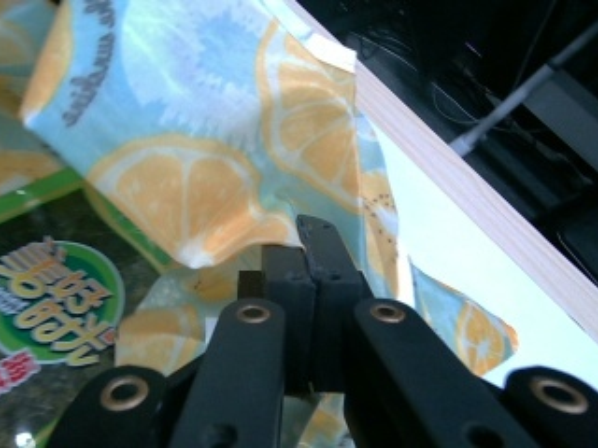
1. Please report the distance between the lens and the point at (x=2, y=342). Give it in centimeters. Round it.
14
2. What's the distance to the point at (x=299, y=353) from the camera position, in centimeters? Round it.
8
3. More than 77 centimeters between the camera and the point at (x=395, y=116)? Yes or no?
no
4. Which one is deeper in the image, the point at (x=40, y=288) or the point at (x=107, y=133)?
point at (x=40, y=288)
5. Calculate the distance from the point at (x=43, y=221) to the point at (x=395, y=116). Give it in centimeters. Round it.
31
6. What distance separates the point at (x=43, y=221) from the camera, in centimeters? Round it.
16
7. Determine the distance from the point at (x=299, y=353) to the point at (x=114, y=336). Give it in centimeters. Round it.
11
